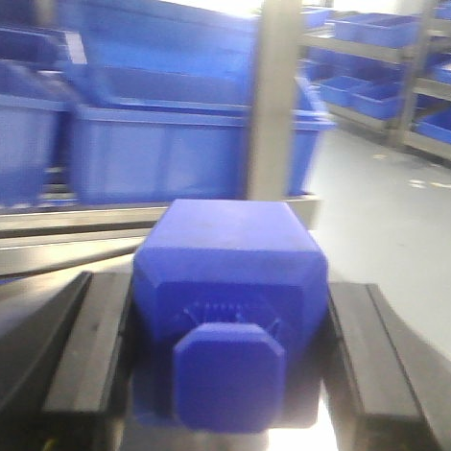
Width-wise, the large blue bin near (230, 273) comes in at 3.9 cm.
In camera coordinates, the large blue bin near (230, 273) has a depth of 9.3 cm.
